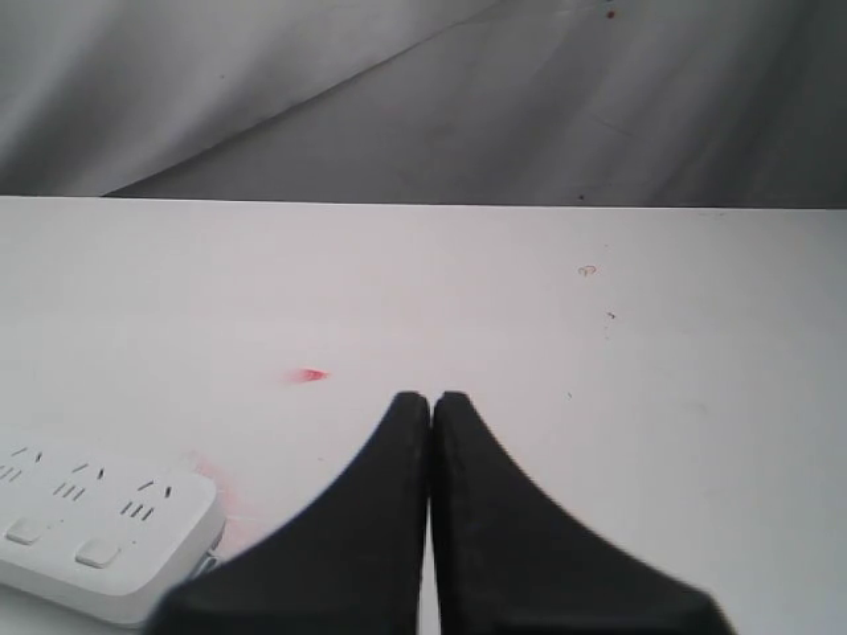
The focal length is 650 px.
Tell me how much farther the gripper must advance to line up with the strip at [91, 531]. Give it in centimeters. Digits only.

14.3

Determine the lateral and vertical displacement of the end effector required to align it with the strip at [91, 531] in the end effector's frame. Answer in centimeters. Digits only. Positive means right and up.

(-15.0, -13.3)

